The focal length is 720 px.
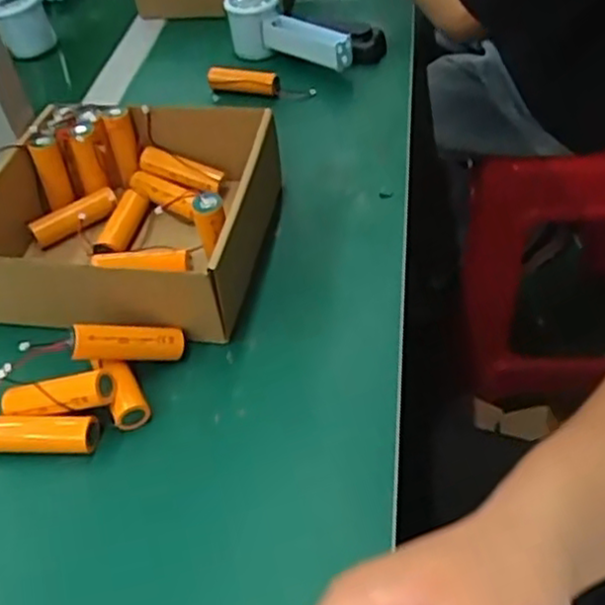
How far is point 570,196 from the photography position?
0.937m

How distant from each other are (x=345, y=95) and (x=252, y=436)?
1.286ft

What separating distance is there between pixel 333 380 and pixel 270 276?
107mm

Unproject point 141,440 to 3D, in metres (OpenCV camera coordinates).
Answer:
(-0.099, 0.085, 0.450)

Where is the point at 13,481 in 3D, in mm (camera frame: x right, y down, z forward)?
(-176, 109, 448)

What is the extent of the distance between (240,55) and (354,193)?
0.885 ft

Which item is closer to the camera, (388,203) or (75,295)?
(75,295)

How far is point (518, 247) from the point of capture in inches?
38.70

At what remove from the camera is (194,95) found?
2.723ft

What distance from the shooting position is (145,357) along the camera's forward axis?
18.62 inches

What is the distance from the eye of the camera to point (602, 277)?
1.441 m

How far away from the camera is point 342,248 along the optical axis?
1.787 ft

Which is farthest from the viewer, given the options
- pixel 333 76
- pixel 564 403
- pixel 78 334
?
pixel 564 403

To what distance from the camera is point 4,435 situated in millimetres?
446

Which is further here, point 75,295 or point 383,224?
point 383,224

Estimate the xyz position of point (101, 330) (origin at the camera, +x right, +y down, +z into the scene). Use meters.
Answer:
(-0.125, 0.017, 0.451)

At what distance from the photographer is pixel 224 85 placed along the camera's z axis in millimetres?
720

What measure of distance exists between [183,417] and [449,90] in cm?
64.7

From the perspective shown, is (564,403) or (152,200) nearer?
(152,200)

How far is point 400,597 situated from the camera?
0.872 ft

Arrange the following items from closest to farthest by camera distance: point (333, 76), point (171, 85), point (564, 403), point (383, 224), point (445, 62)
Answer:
point (383, 224)
point (333, 76)
point (171, 85)
point (445, 62)
point (564, 403)

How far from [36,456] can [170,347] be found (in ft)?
0.339

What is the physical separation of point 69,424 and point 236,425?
0.100 m
